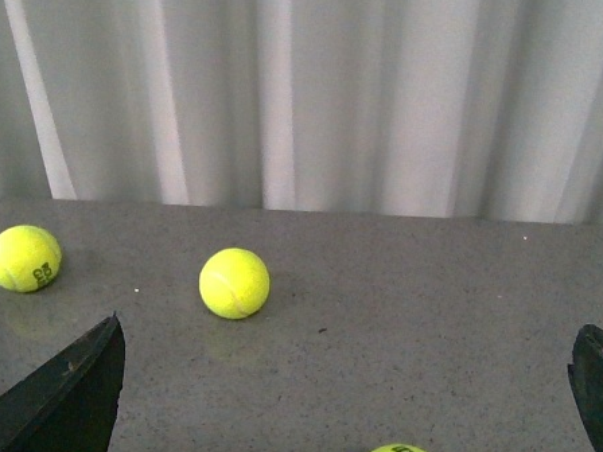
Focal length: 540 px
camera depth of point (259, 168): 72cm
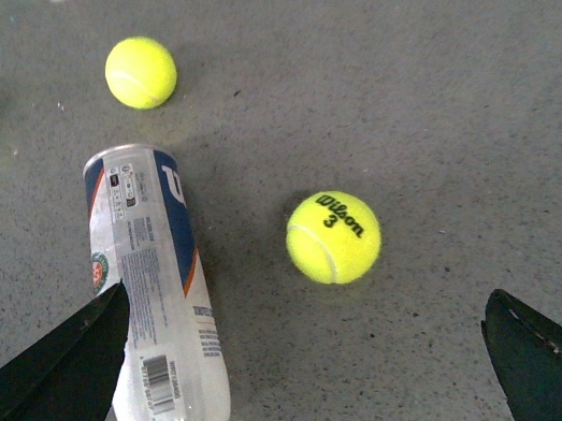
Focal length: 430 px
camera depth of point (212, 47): 46cm
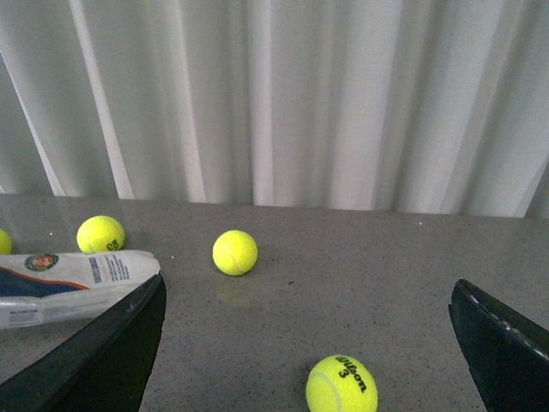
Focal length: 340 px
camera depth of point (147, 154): 70cm
